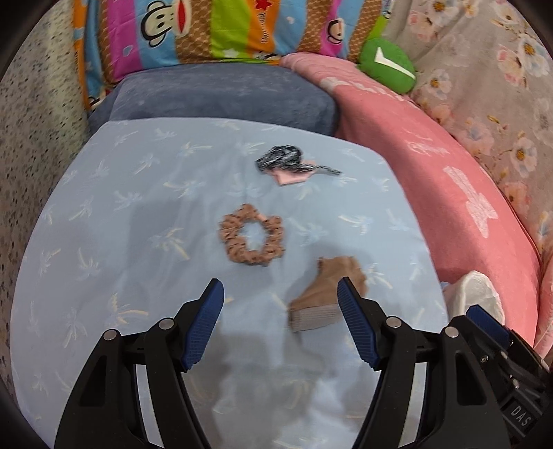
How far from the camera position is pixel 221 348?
16.7 centimetres

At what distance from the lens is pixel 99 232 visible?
193mm

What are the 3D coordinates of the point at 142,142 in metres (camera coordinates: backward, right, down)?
(-0.297, -0.246, -0.148)

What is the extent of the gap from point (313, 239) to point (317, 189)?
3.56 inches

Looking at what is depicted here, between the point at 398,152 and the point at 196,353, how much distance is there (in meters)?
0.564

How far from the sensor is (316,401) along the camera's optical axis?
15.2 centimetres

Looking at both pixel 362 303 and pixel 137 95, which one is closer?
pixel 362 303

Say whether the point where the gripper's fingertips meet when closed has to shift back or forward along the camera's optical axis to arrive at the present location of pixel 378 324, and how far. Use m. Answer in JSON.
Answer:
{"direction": "back", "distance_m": 0.056}

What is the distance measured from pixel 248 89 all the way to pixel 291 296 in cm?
57.0

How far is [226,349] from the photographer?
0.551ft

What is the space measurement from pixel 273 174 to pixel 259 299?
0.582ft

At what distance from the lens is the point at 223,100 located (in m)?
0.462

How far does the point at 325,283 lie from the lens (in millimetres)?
196

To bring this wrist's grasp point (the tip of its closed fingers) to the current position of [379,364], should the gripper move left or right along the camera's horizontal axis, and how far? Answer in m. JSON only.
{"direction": "right", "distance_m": 0.037}

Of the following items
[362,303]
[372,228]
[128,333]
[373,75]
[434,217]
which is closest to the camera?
[362,303]

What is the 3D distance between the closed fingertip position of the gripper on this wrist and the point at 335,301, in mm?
79

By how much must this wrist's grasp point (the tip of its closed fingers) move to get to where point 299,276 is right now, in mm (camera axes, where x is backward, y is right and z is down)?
(-98, 20, 21)

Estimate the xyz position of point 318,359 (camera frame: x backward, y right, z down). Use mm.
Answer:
(-179, 37, 133)

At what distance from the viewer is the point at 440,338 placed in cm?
6.0

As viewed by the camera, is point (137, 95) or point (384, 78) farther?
point (384, 78)

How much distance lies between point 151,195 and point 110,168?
0.119m

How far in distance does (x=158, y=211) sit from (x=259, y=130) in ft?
0.791

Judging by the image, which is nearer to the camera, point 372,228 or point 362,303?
point 362,303

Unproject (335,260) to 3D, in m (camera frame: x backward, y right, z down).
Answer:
(-0.222, 0.058, 0.037)

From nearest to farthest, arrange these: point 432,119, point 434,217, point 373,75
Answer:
point 434,217
point 432,119
point 373,75

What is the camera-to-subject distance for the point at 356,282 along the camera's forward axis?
212 mm

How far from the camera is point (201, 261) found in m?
0.211
